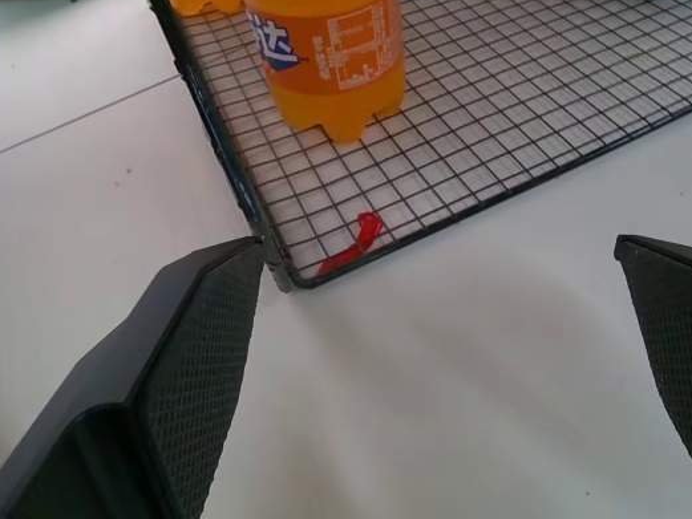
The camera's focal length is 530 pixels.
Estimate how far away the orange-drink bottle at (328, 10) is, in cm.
20.7
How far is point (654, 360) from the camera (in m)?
0.092
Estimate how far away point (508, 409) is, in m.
0.155
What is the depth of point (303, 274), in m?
0.196
